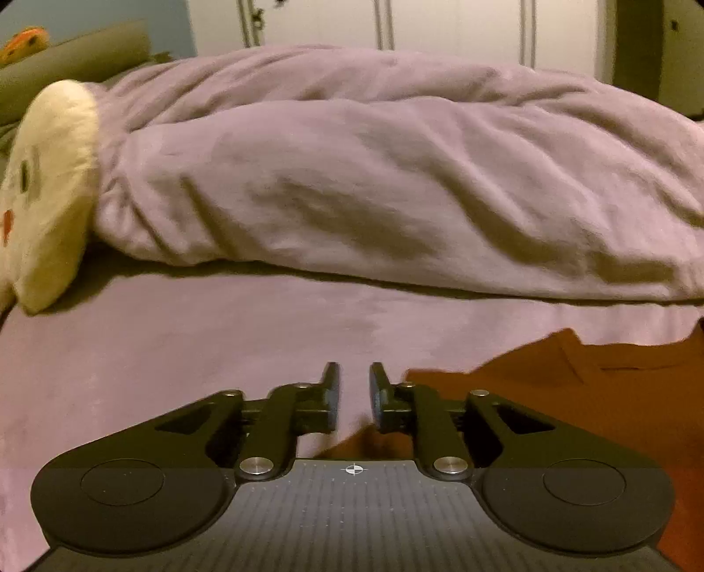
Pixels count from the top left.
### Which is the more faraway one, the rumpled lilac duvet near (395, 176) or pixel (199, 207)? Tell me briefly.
Comparing pixel (199, 207) and the rumpled lilac duvet near (395, 176), the more distant object is pixel (199, 207).

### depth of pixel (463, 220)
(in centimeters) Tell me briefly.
The range from the camera to pixel (463, 220) is 23.0 cm.

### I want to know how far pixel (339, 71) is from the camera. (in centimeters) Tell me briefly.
From where the picture was taken, pixel (339, 71) is about 35.9 cm away.

